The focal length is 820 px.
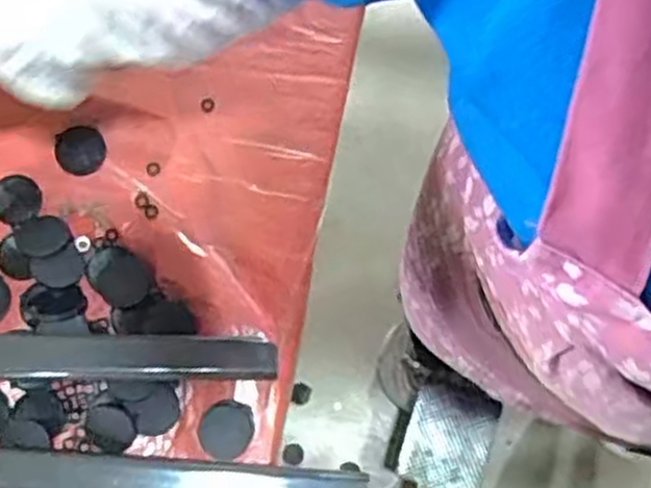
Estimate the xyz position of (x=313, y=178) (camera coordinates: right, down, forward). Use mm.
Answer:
(-9, -46, 580)

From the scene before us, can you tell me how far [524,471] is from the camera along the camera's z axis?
1.34 metres

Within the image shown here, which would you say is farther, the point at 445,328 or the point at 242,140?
the point at 445,328

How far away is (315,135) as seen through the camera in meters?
0.59

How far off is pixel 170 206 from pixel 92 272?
69mm

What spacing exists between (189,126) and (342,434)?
86.7 cm

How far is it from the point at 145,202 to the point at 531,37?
1.216ft

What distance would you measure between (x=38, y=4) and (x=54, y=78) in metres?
0.05

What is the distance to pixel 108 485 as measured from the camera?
527mm

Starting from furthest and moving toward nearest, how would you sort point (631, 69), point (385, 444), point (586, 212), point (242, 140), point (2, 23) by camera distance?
point (385, 444)
point (242, 140)
point (2, 23)
point (586, 212)
point (631, 69)

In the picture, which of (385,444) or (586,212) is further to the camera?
(385,444)

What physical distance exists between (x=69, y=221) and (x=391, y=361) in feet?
2.74

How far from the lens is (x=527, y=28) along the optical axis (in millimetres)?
250

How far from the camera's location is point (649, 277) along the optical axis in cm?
25.3

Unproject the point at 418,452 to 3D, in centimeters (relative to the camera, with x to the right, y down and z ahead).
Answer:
(13.5, 30.4, 120.1)

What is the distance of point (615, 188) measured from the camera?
24.1cm

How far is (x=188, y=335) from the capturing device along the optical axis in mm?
539

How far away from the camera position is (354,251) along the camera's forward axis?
4.861ft

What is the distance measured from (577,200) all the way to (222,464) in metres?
0.36

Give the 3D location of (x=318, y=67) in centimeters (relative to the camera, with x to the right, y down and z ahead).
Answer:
(-0.5, -12.9, 59.9)

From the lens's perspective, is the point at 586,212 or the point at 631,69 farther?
the point at 586,212

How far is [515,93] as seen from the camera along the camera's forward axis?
27.1 cm

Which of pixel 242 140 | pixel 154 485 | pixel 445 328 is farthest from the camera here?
pixel 445 328
